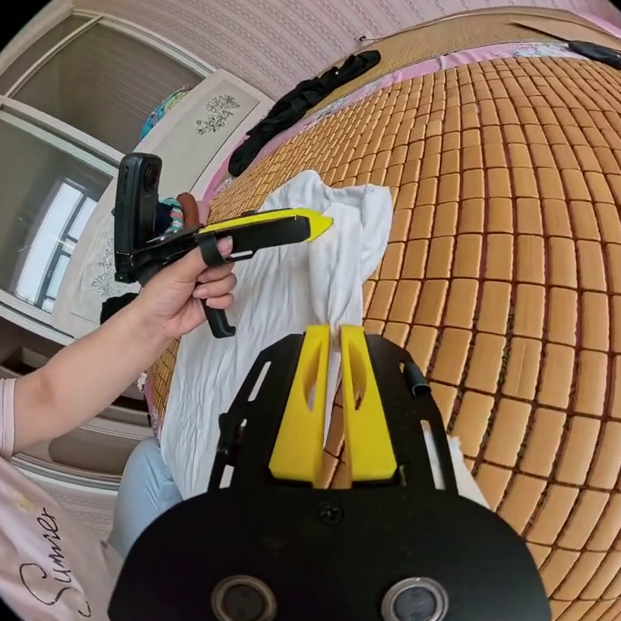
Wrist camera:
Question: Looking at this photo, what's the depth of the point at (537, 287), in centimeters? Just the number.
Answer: 10.8

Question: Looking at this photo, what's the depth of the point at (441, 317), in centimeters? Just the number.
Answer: 15.1

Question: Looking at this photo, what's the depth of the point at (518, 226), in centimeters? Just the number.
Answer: 12.7

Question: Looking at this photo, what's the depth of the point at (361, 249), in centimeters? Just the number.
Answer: 20.7

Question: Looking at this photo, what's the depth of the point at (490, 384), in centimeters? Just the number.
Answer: 11.0

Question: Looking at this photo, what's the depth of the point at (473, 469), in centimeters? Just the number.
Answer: 9.5

